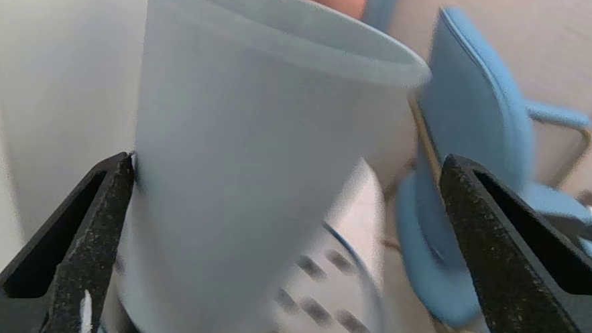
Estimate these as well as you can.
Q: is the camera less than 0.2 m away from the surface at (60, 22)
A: yep
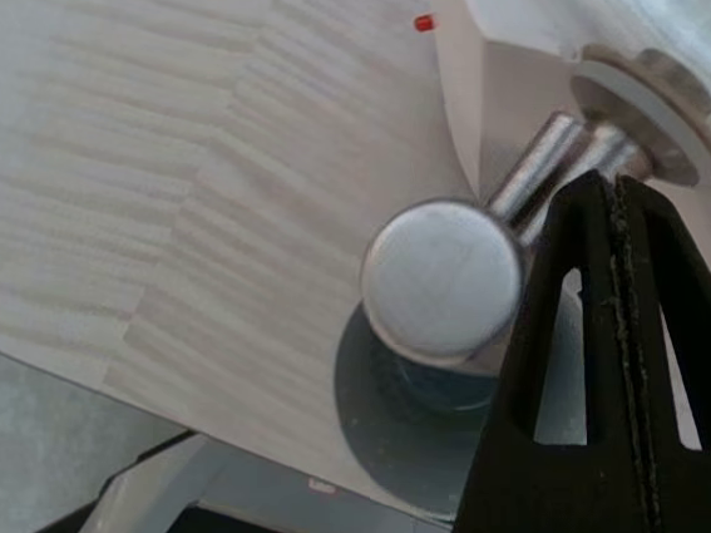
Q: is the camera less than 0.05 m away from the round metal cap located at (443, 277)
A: nope
